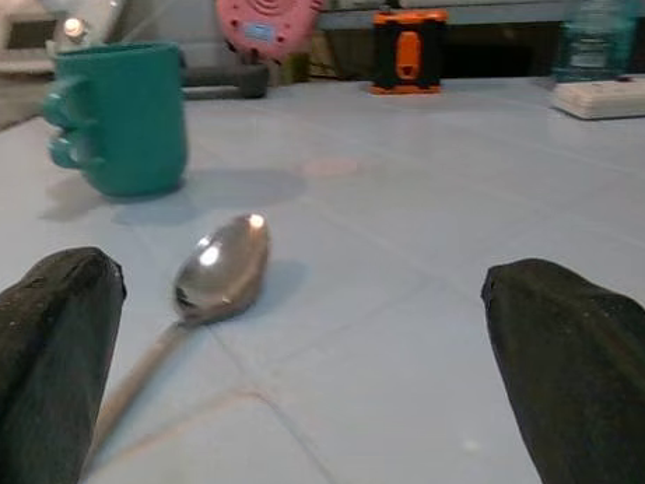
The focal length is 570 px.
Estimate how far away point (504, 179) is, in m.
0.388
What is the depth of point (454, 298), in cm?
25.5
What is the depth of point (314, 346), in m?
0.229
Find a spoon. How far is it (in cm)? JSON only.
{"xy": [218, 280], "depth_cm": 25.0}
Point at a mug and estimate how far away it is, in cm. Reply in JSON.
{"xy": [114, 101], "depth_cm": 34.4}
